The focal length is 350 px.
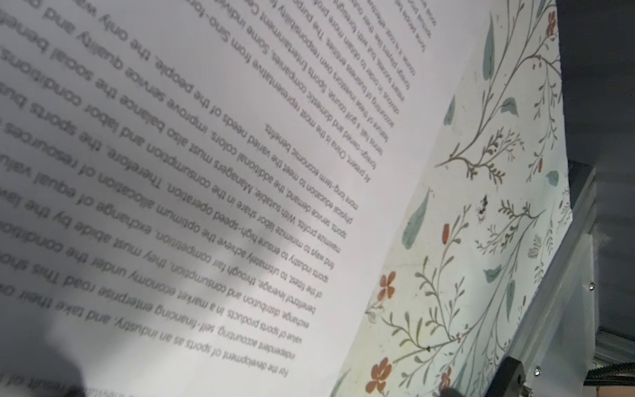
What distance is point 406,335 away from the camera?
200mm

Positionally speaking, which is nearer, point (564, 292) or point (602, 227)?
point (564, 292)

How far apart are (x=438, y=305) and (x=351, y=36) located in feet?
0.503

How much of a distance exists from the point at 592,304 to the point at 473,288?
0.345m

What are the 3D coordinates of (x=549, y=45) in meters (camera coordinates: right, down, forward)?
(0.154, -0.097, 0.273)

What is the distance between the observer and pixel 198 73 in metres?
0.098

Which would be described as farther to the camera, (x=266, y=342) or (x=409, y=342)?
(x=409, y=342)

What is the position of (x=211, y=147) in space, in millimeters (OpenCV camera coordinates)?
(-33, -15, 104)

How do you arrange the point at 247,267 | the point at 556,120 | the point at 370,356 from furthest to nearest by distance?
the point at 556,120, the point at 370,356, the point at 247,267

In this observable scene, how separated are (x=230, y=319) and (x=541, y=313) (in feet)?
1.115

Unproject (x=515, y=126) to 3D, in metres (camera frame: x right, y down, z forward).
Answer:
(0.125, -0.043, 0.255)

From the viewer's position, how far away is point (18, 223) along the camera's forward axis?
2.81 inches

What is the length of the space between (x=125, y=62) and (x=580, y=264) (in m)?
0.478

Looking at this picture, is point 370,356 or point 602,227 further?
point 602,227

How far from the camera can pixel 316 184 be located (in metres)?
0.137

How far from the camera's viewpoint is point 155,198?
94 millimetres

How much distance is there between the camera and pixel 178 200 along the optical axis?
3.89 inches

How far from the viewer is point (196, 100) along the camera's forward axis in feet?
0.324

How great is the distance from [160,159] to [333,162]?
7.0 centimetres

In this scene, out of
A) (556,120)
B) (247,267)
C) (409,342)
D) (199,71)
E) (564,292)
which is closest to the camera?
(199,71)

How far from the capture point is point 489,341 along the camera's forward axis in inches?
11.19

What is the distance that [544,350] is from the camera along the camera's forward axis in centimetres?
37.9

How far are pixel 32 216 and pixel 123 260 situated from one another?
25mm
